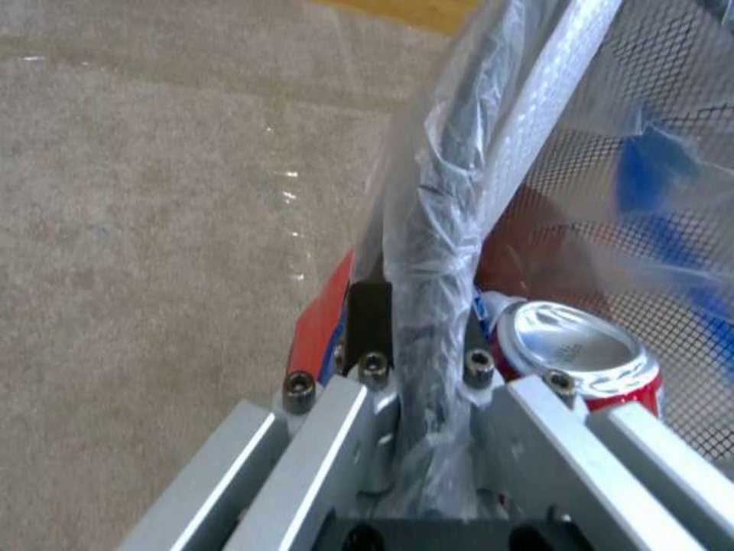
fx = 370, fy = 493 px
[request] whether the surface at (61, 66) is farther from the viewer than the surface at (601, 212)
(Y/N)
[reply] Y
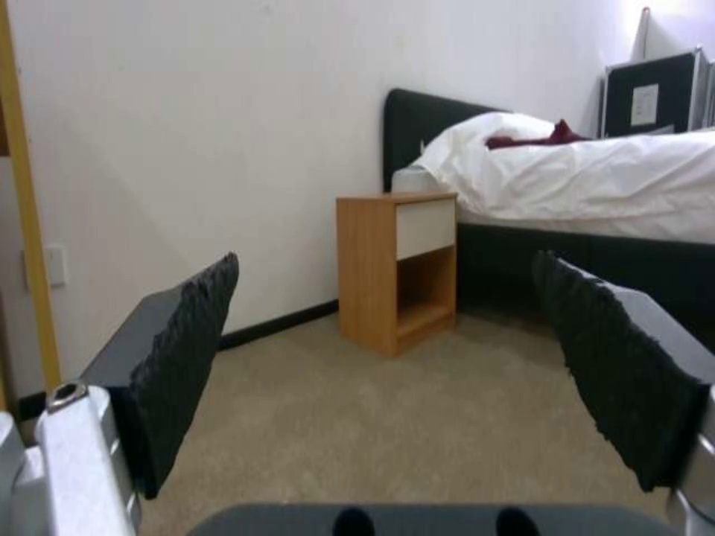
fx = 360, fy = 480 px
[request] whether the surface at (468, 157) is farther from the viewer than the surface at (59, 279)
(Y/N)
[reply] Y
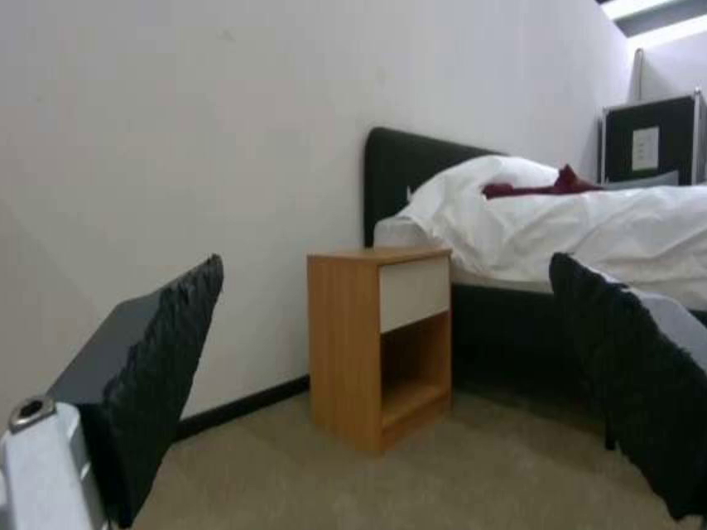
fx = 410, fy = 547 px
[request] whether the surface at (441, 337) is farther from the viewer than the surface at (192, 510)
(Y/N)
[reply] Y
